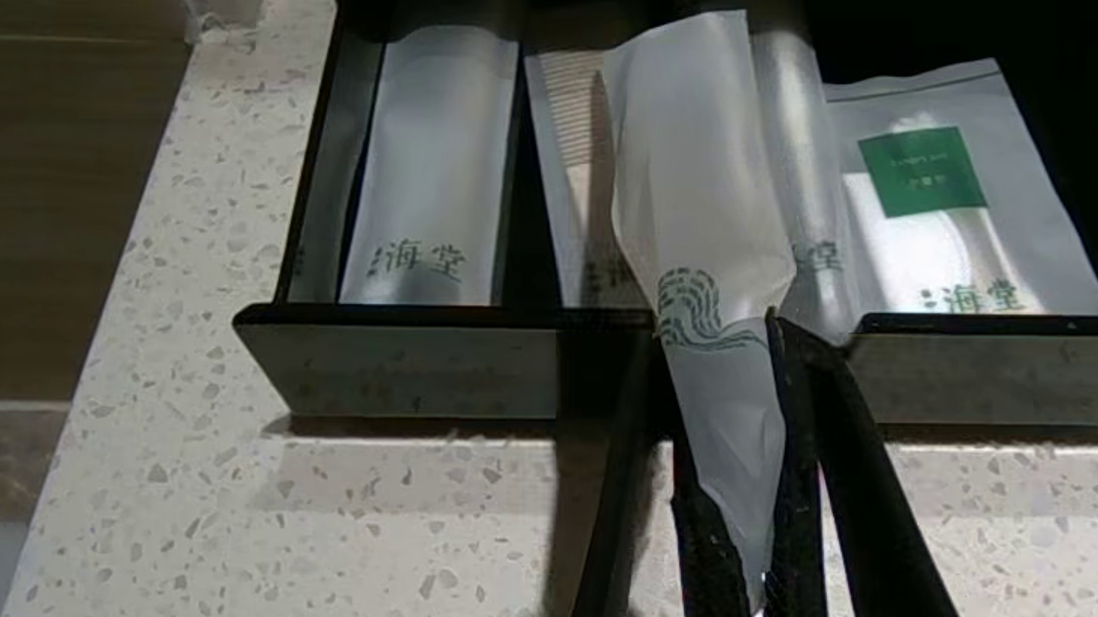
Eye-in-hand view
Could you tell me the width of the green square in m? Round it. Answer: 0.03 m.
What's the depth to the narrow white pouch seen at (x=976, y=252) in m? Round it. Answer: 0.25 m.
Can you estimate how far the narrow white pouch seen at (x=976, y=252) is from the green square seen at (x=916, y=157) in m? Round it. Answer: 0.03 m.
